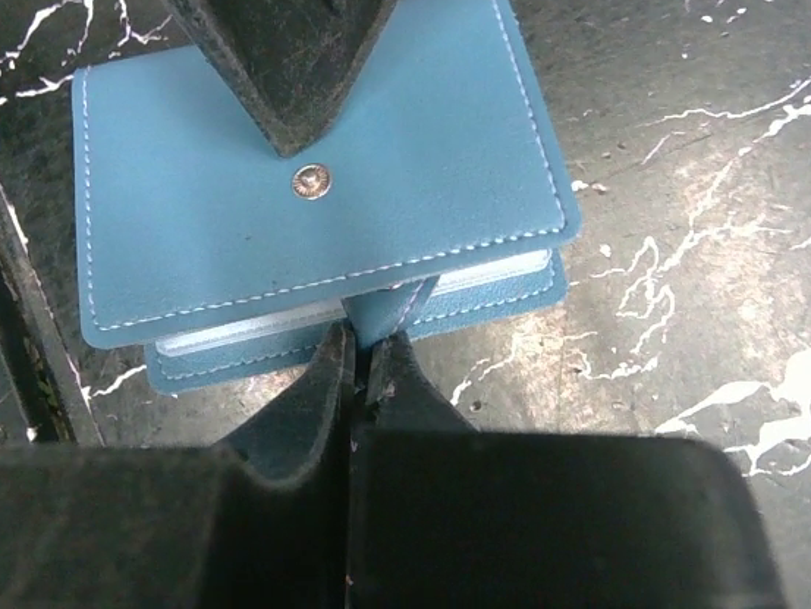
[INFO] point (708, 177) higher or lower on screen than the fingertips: higher
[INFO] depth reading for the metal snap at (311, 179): 0.13 m
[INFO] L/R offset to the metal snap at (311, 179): 0.01 m left
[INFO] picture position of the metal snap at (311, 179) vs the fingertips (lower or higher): higher
